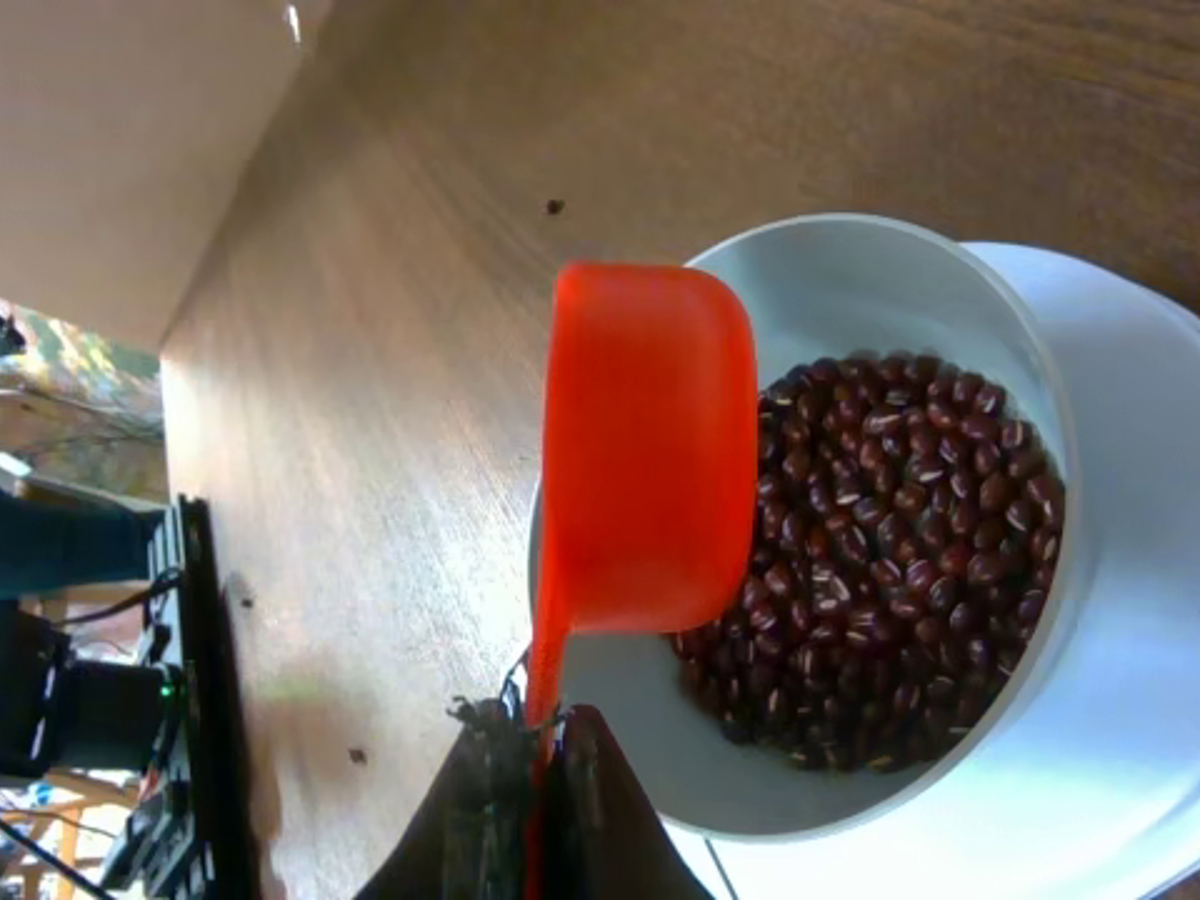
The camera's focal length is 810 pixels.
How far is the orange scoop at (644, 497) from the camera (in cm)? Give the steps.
Real size ≈ 2.6 cm
Endpoints: (543, 491), (753, 504)
Size in the image = sqrt((753 - 543)^2 + (504 - 491)^2) = 210 px
Depth = focal length * real size / size in the image = 810 * 2.6 / 210 = 10.0 cm
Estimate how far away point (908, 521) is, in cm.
17.0
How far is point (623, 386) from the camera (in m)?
0.102
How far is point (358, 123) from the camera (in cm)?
64.1
